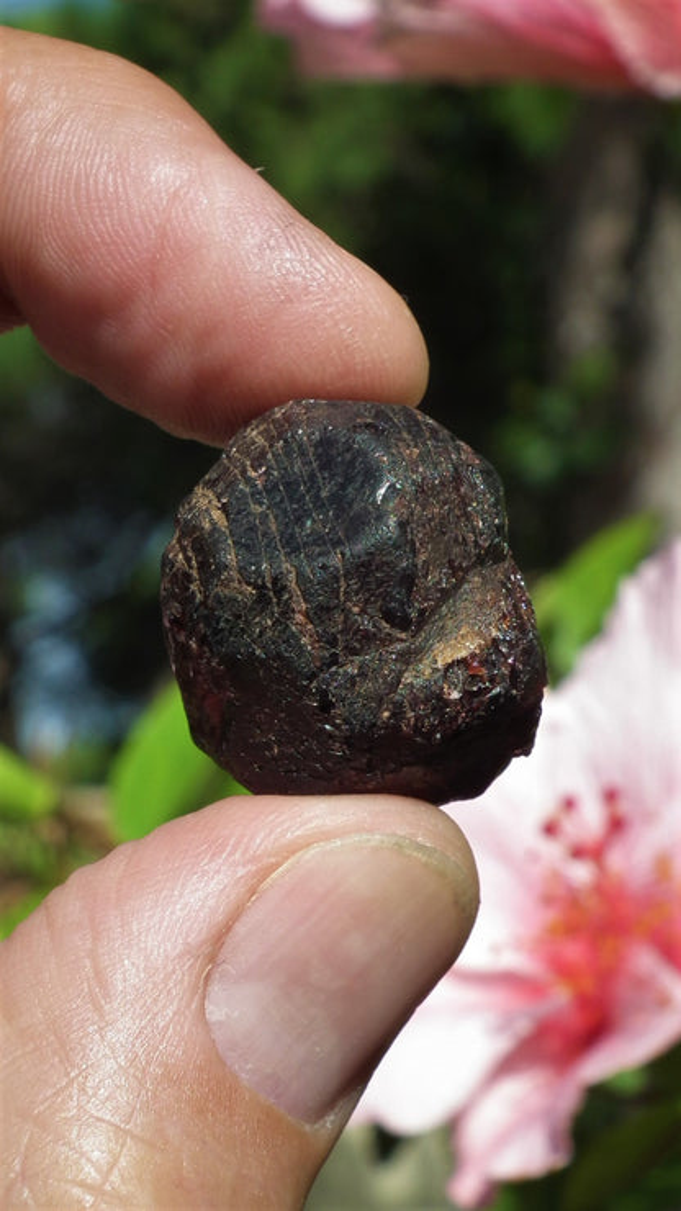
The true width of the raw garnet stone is 2.6 cm.
